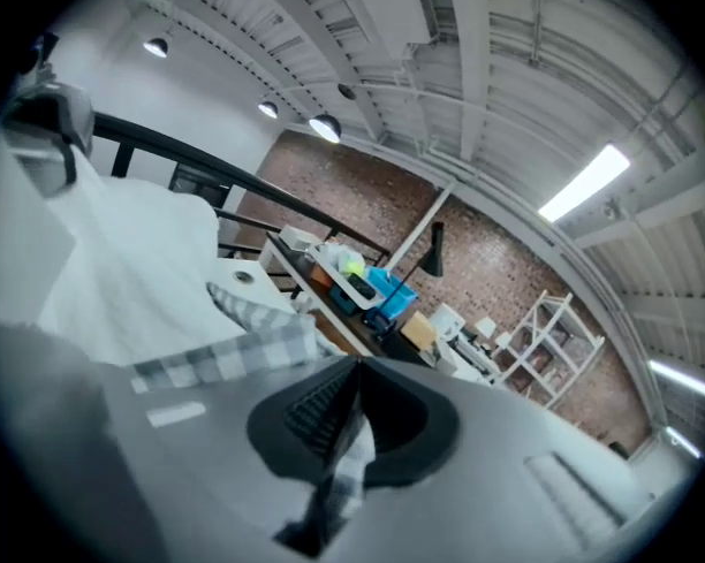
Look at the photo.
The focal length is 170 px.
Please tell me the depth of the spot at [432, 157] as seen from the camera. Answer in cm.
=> 217.1 centimetres, roughly.
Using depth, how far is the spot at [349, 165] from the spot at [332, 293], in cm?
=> My estimate is 359.5 centimetres.
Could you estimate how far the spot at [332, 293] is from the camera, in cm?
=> 73.4 centimetres or so.
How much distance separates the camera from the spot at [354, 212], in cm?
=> Looks like 321.2 centimetres.
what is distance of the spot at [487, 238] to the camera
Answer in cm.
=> 215.2 centimetres, roughly.
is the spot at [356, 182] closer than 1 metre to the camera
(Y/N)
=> N
